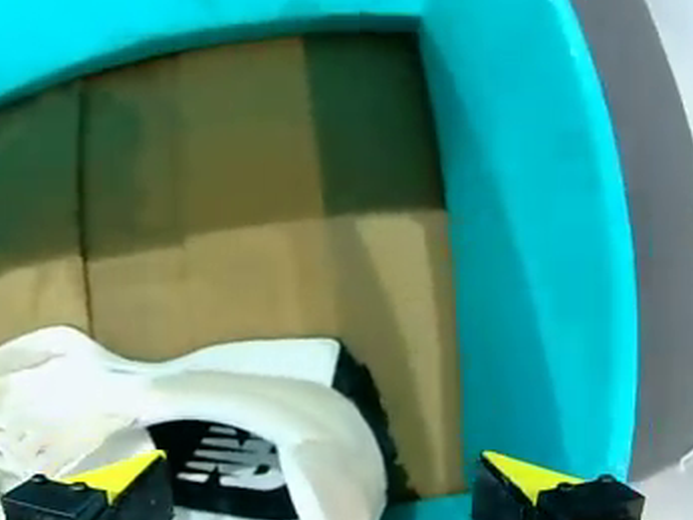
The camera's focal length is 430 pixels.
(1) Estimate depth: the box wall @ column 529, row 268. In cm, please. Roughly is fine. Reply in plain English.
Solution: Looking through the camera, the box wall @ column 529, row 268 is about 14cm away.
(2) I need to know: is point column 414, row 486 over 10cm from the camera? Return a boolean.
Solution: true
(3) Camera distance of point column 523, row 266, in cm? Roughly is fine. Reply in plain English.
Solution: Point column 523, row 266 has a depth from the camera of 15cm.
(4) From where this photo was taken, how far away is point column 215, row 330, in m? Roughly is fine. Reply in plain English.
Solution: Point column 215, row 330 sits 0.22m from the camera.
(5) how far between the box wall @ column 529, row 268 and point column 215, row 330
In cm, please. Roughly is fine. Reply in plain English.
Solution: Point column 215, row 330 lies at a distance from the box wall @ column 529, row 268 of about 16cm.
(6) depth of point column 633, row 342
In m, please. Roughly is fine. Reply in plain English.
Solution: From where the picture was taken, point column 633, row 342 is about 0.09m away.
